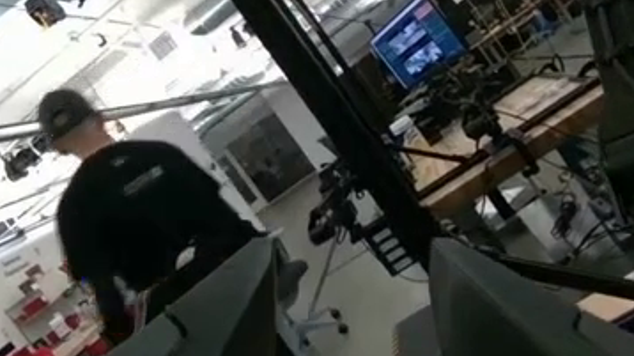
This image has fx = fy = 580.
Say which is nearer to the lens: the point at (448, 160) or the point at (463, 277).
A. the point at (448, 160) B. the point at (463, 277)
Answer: B
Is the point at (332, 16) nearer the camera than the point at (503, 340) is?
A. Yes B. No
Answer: B
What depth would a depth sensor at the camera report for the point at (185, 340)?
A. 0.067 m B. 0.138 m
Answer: A
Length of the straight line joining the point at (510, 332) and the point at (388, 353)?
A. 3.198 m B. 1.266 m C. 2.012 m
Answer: A
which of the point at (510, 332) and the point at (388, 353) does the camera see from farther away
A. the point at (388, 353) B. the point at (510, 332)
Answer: A
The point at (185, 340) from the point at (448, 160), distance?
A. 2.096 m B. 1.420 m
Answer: A
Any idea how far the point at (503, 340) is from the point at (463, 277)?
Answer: 0.014 m.
